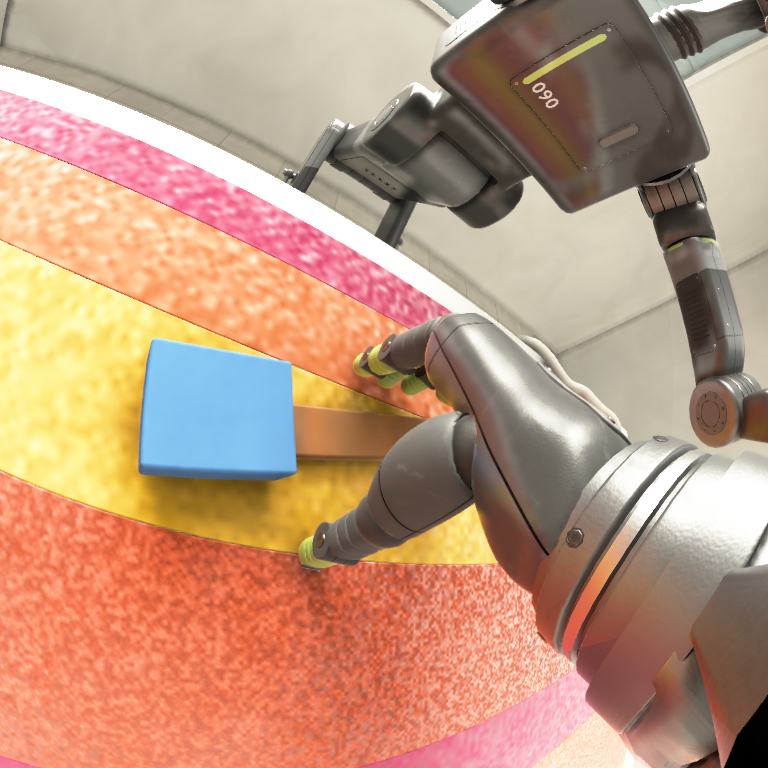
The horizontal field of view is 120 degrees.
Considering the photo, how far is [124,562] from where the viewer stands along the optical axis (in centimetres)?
11.1

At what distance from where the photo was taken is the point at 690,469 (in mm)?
53

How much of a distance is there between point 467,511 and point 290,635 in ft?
0.503

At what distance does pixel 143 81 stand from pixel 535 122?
172.0cm

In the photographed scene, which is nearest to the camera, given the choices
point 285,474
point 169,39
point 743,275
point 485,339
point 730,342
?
point 485,339

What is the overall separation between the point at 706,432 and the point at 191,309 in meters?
0.569

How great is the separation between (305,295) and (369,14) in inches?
55.98

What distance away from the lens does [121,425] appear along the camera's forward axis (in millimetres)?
130

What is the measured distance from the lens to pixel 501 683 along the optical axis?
20.8 cm

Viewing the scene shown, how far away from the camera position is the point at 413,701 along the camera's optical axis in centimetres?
16.2

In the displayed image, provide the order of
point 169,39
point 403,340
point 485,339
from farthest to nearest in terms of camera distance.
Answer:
point 169,39 > point 403,340 > point 485,339

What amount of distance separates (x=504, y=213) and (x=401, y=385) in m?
0.431

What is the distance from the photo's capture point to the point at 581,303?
2163 mm

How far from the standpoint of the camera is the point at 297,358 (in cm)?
20.5

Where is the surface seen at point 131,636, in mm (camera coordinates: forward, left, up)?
(98, 102, -102)

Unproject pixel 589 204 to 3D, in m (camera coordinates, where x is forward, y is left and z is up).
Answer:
(0.408, -0.282, 0.246)

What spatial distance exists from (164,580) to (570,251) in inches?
86.54

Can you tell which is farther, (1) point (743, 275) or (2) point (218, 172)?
(1) point (743, 275)

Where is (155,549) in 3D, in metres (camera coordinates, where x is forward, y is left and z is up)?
(0.121, 0.095, -0.069)

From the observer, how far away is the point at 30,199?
0.117 m

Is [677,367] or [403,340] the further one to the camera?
[677,367]

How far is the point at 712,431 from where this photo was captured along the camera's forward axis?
1.124 feet

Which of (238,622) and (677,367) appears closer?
(238,622)
